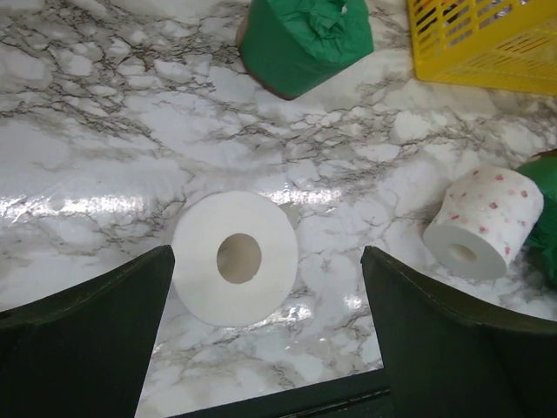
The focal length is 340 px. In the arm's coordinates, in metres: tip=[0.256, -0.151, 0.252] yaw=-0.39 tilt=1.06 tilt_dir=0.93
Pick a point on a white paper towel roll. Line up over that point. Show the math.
White paper towel roll: pixel (235, 244)
Spot straight below the gripper: (208, 257)
Error right in the picture ~ 0.023 m
Error up in the picture ~ 0.010 m
Picture right, in the arm's axes = (cos(yaw), sin(yaw)) = (cos(-0.39), sin(-0.39)) = (0.925, -0.380)
Picture up, in the arm's axes = (-sin(yaw), cos(yaw)) = (0.380, 0.925)
Move = error right * picture right + error up * picture up = 0.023 * (0.925, -0.380) + 0.010 * (0.380, 0.925) = (0.025, 0.001) m
Target = tip + move = (0.256, -0.151) + (0.025, 0.001) = (0.281, -0.150) m
Length of the move = sqrt(0.025**2 + 0.001**2) = 0.025 m
Lined up already (within 0.02 m)? 0.025 >= 0.02, so no
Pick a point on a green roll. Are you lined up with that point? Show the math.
Green roll: pixel (298, 43)
Spot straight below the gripper: (208, 257)
Error right in the picture ~ 0.076 m
Error up in the picture ~ 0.196 m
Picture right, in the arm's axes = (cos(yaw), sin(yaw)) = (cos(-0.39), sin(-0.39)) = (0.925, -0.380)
Picture up, in the arm's axes = (-sin(yaw), cos(yaw)) = (0.380, 0.925)
Move = error right * picture right + error up * picture up = 0.076 * (0.925, -0.380) + 0.196 * (0.380, 0.925) = (0.145, 0.152) m
Target = tip + move = (0.256, -0.151) + (0.145, 0.152) = (0.401, 0.001) m
Length of the move = sqrt(0.145**2 + 0.152**2) = 0.210 m
Lined up (within 0.02 m)? 0.210 >= 0.02, so no
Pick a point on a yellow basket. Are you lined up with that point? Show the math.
Yellow basket: pixel (493, 43)
Spot straight below the gripper: (208, 257)
Error right in the picture ~ 0.313 m
Error up in the picture ~ 0.242 m
Picture right, in the arm's axes = (cos(yaw), sin(yaw)) = (cos(-0.39), sin(-0.39)) = (0.925, -0.380)
Picture up, in the arm's axes = (-sin(yaw), cos(yaw)) = (0.380, 0.925)
Move = error right * picture right + error up * picture up = 0.313 * (0.925, -0.380) + 0.242 * (0.380, 0.925) = (0.381, 0.105) m
Target = tip + move = (0.256, -0.151) + (0.381, 0.105) = (0.637, -0.046) m
Length of the move = sqrt(0.381**2 + 0.105**2) = 0.395 m
Lined up (within 0.02 m)? 0.395 >= 0.02, so no
